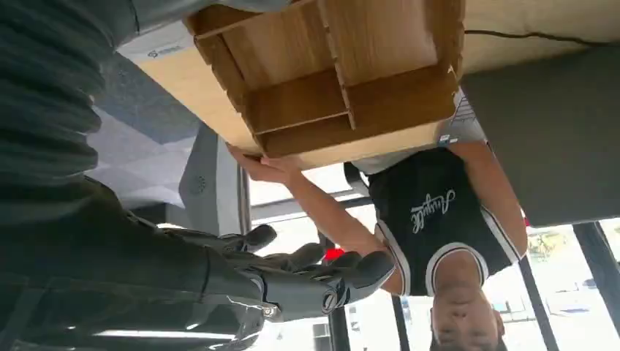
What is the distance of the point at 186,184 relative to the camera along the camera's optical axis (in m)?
1.484

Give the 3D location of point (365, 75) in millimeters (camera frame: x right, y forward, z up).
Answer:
(56, 317, 102)

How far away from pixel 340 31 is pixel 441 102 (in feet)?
0.373

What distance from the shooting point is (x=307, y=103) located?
0.305 m

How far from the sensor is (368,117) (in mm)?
309

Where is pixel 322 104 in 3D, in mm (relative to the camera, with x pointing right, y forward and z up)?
(11, 301, 69)

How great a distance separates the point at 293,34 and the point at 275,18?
0.021 meters

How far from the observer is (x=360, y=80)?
1.054 feet

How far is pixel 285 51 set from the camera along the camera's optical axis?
0.974ft

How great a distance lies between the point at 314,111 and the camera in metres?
0.300

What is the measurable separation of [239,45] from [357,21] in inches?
4.32

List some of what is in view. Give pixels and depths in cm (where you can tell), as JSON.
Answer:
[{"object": "grey card sensor", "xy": [163, 45]}, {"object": "box", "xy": [292, 102], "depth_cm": 31.1}]

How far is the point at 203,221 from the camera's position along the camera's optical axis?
1.406 metres

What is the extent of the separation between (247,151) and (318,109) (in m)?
0.346

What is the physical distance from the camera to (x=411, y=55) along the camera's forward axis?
0.300 meters
